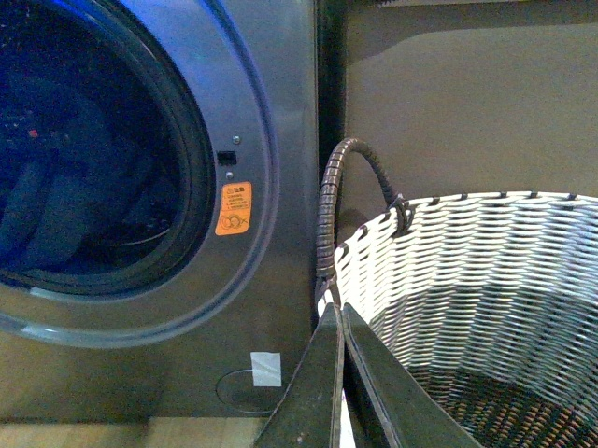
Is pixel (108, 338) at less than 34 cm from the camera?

no

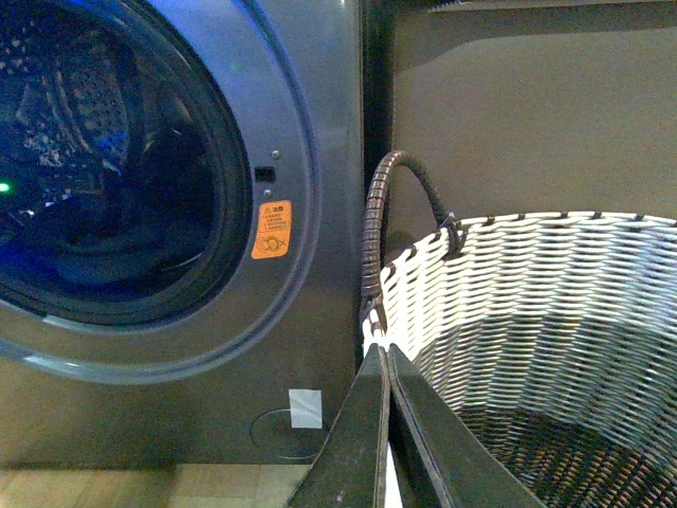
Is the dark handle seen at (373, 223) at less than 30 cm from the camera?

yes

